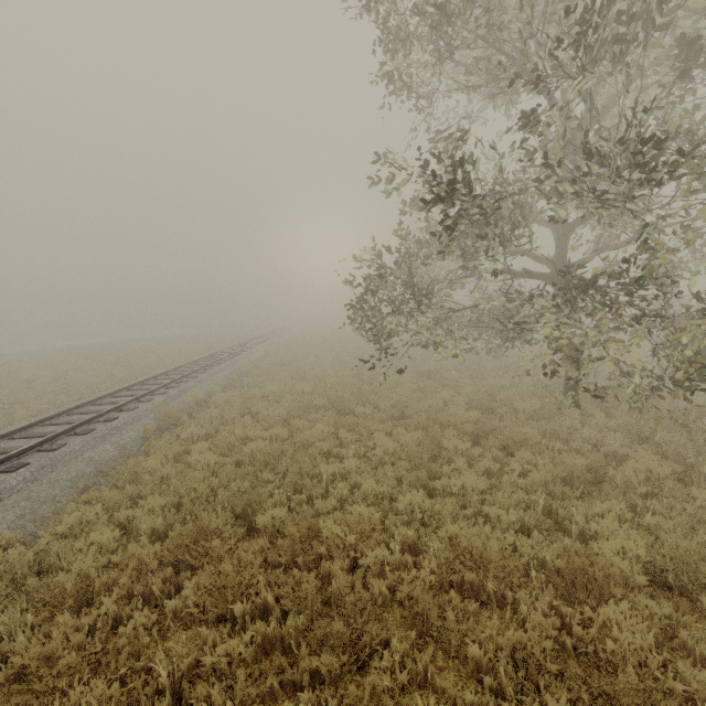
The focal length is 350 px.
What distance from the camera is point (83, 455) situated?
8531mm

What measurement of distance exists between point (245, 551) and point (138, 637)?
1.49 m

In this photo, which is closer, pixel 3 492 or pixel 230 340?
pixel 3 492

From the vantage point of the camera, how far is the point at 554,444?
27.7ft

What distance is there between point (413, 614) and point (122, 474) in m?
6.78

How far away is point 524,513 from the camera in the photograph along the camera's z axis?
20.2 feet

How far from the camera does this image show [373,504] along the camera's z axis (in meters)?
6.74

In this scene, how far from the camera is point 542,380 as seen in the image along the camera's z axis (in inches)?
533

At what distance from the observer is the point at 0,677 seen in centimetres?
363

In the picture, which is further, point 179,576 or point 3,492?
point 3,492

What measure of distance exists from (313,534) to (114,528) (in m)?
3.44

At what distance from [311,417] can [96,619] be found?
7.37m

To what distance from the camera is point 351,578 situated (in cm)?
498

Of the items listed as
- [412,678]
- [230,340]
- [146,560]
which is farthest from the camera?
[230,340]

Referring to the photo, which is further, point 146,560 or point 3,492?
point 3,492

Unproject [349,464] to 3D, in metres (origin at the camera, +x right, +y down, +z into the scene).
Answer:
(-0.08, 2.36, 7.45)

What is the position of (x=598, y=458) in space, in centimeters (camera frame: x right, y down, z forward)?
(485, 208, 697)

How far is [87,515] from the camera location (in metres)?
5.86

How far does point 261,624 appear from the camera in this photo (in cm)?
432

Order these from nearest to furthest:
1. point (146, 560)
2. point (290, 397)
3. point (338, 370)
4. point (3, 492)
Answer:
point (146, 560), point (3, 492), point (290, 397), point (338, 370)

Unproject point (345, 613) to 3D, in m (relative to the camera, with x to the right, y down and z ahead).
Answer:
(-0.09, 3.13, 4.24)

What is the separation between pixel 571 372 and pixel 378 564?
553cm
